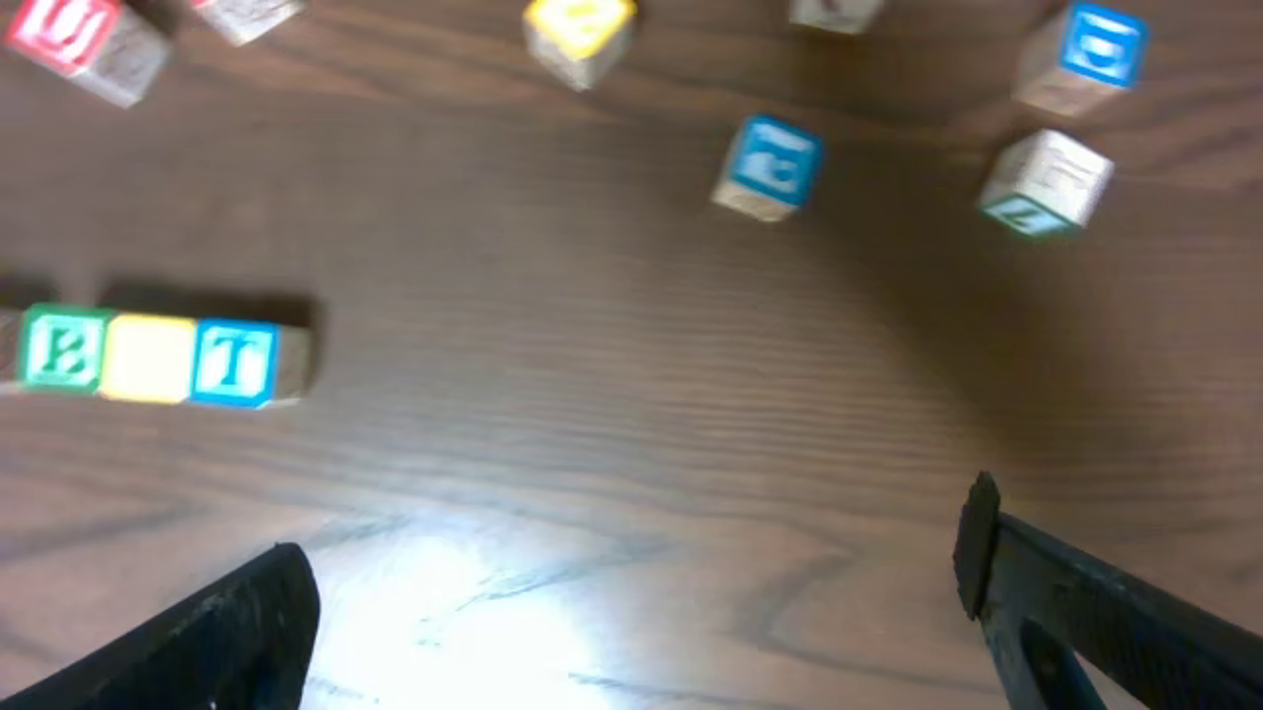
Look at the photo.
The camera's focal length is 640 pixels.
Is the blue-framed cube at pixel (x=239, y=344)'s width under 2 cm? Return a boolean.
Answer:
False
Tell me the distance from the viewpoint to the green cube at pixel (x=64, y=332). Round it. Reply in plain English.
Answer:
Maybe 23 cm.
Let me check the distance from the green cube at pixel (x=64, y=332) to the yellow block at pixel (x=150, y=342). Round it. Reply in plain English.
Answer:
Around 3 cm, point to point.
